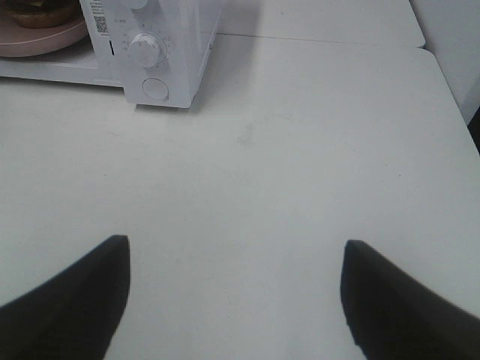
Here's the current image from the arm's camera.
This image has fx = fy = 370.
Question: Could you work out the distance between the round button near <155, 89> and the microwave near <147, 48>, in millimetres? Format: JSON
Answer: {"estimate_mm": 72}

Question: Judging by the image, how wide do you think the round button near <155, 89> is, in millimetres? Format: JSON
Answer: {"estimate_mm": 35}

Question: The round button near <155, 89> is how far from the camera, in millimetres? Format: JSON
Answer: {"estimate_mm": 513}

